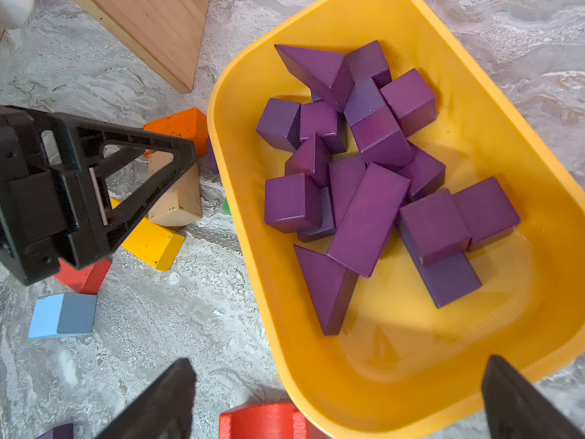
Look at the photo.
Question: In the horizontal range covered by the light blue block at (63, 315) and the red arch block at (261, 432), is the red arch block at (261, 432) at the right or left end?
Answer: Right

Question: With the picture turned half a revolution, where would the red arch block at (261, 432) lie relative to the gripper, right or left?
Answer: Right

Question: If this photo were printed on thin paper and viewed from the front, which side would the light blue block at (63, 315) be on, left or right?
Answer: Left

